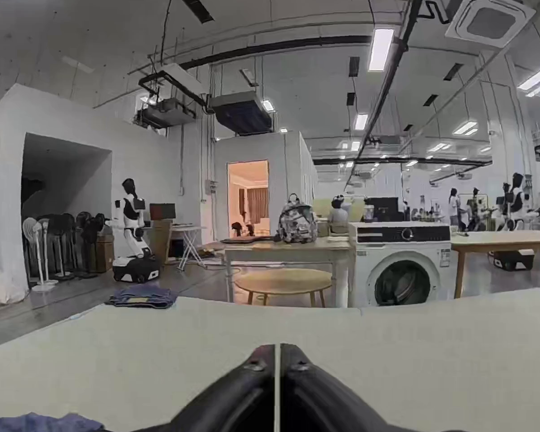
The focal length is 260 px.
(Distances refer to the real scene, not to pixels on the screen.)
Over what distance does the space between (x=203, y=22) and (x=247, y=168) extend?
13.010 feet

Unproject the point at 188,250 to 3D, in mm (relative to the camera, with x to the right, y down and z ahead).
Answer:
(-1485, 621, 4471)

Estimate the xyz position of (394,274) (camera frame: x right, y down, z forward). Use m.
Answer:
(0.739, 0.336, 1.371)

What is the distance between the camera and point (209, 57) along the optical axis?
12.730 feet

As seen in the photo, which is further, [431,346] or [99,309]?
[99,309]

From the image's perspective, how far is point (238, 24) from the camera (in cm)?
472.5

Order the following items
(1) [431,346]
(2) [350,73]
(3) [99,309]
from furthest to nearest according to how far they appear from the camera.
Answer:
(2) [350,73], (3) [99,309], (1) [431,346]

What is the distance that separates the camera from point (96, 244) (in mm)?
3974

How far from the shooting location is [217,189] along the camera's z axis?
685.5cm

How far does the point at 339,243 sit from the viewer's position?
5.159 feet

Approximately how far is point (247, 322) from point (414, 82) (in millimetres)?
9123

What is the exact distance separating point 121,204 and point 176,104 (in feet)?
9.76

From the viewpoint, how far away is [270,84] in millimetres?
7535

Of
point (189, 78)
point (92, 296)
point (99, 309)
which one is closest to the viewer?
point (99, 309)

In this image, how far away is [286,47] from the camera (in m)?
3.67

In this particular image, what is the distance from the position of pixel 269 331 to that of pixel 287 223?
1.04m

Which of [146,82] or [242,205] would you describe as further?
[242,205]

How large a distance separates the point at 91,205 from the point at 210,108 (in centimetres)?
340.8

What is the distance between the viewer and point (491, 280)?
2749mm

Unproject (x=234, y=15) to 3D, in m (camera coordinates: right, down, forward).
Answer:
(-0.768, -4.327, 4.399)

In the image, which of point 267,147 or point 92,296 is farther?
point 267,147

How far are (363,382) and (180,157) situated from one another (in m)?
6.63

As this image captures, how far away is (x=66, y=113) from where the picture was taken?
3285mm
